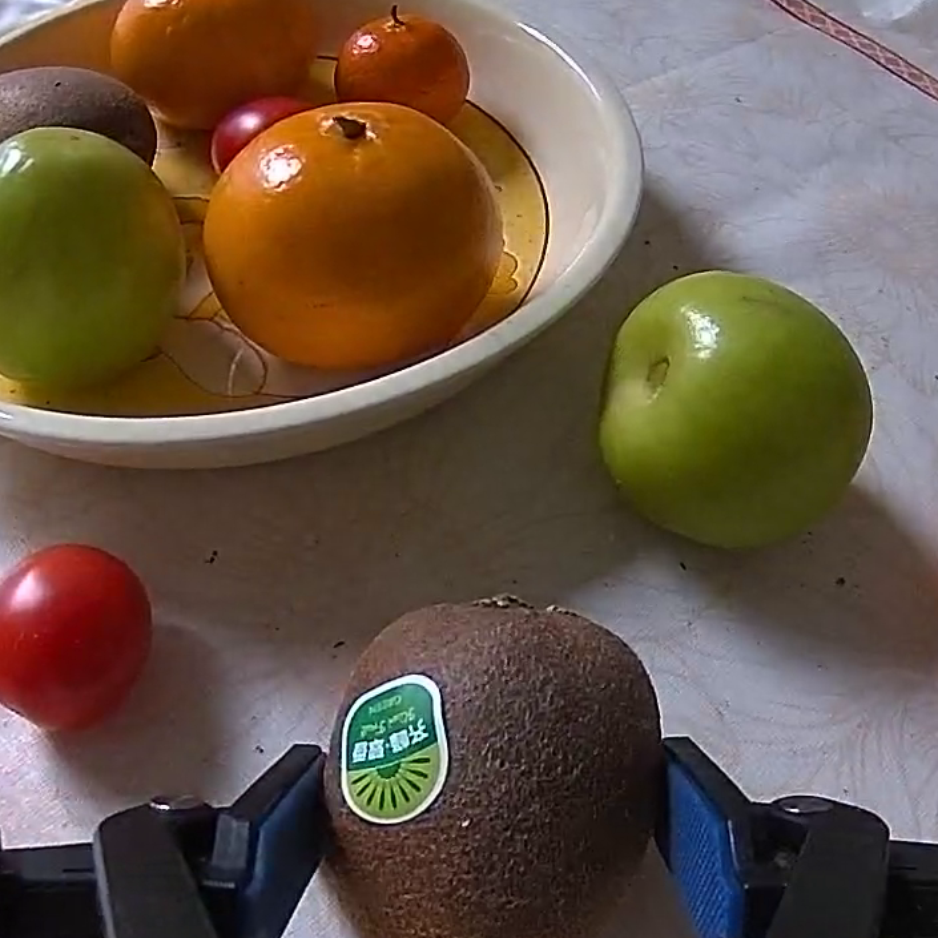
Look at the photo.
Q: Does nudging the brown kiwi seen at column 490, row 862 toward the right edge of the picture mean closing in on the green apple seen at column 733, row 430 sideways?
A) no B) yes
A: B) yes
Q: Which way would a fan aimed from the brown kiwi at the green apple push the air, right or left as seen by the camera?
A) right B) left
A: A) right
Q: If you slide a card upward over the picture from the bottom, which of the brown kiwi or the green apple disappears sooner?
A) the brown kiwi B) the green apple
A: A) the brown kiwi
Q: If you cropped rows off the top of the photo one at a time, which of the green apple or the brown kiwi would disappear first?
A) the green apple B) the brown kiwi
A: A) the green apple
